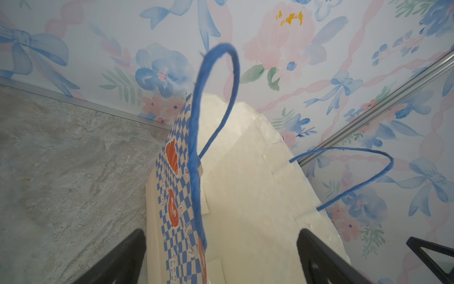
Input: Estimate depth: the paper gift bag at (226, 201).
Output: The picture puts the paper gift bag at (226, 201) at a depth of 0.376m.
